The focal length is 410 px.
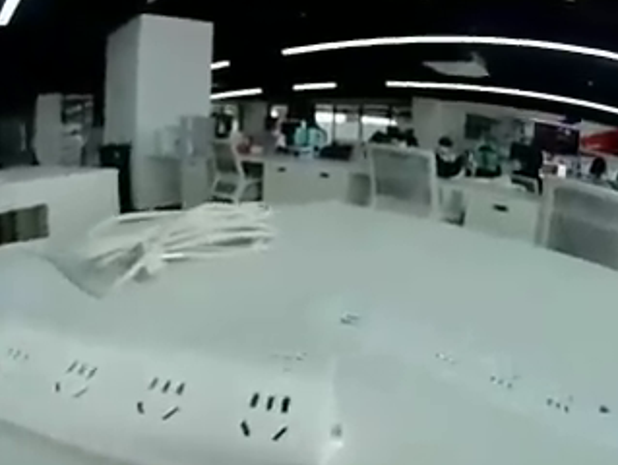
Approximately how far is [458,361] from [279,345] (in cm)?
12.4

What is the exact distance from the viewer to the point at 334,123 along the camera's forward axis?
4709mm

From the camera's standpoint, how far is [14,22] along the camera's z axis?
316.5 centimetres

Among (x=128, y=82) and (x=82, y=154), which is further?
(x=82, y=154)

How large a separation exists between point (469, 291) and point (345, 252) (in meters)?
0.176

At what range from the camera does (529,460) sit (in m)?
0.156

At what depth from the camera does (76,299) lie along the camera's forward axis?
12.43 inches

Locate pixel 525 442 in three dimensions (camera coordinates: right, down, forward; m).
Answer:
(0.117, 0.103, 0.170)

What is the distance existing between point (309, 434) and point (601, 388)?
0.761 feet

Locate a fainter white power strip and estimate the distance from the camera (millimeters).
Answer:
(504, 392), 220 millimeters

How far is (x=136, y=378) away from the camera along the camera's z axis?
0.160 m

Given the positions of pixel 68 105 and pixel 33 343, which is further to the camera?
pixel 68 105

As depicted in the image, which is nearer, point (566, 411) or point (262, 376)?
point (262, 376)

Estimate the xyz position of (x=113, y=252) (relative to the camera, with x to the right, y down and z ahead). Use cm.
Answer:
(-19.2, 1.5, 37.0)

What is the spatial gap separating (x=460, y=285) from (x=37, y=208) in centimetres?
174.3

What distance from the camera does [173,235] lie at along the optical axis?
1.294ft

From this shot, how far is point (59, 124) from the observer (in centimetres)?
429.3

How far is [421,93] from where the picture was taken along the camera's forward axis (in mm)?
4552
